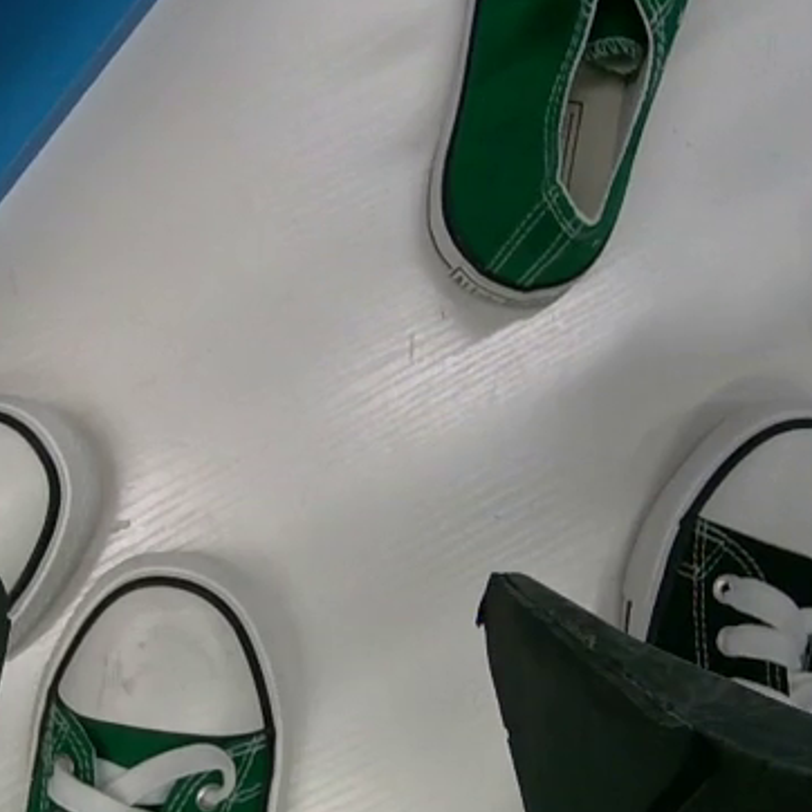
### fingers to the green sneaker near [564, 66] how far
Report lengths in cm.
23 cm.

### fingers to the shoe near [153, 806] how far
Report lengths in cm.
16 cm.

